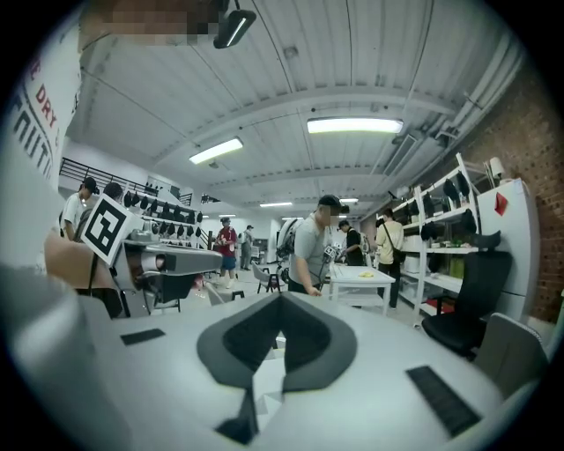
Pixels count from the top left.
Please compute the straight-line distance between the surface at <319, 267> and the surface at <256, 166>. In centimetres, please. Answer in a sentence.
distance from the surface at <319, 267> to the surface at <256, 166> is roughly 274.1 centimetres
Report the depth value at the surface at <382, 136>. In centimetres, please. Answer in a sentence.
The range from the camera to the surface at <382, 136> is 169.6 centimetres.
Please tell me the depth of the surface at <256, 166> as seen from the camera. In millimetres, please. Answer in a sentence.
Relative to the camera, the surface at <256, 166> sits at a depth of 2976 millimetres.
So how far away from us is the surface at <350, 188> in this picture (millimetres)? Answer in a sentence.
The depth of the surface at <350, 188> is 3812 millimetres.
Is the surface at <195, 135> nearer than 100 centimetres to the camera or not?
nope
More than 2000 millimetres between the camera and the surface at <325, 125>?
nope
